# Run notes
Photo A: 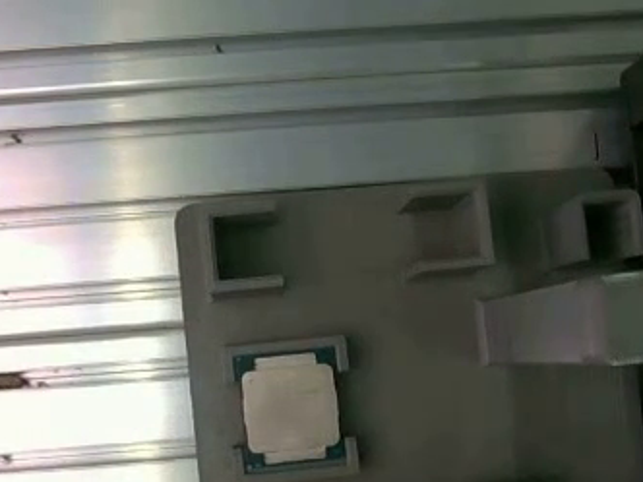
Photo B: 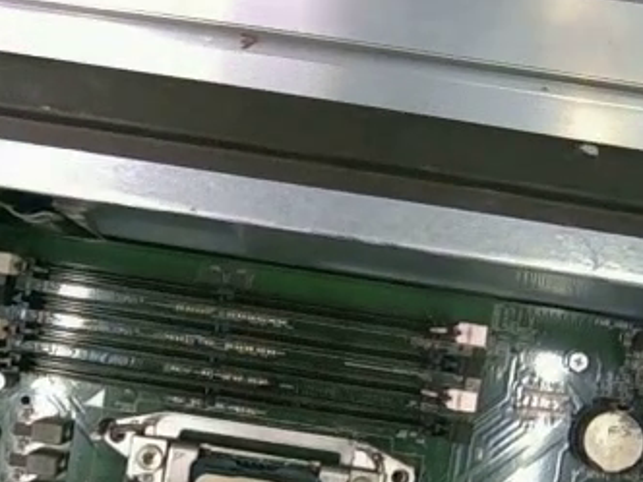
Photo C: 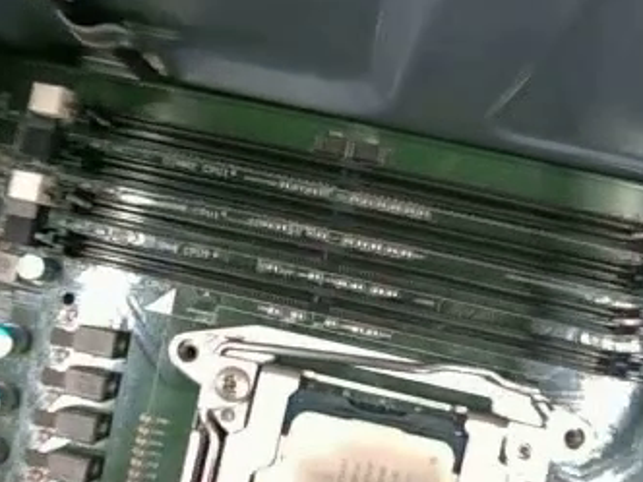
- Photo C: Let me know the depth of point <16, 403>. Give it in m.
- roughly 0.182 m
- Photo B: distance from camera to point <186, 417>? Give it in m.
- roughly 0.247 m
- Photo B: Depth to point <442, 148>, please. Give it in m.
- roughly 0.109 m
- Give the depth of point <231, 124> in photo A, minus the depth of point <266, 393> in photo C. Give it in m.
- 0.209 m
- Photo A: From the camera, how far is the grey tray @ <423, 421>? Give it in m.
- roughly 0.368 m
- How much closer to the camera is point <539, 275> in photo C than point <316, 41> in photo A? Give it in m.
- 0.210 m
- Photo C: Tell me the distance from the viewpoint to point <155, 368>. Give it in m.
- roughly 0.184 m
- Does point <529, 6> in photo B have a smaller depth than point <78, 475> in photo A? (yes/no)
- yes
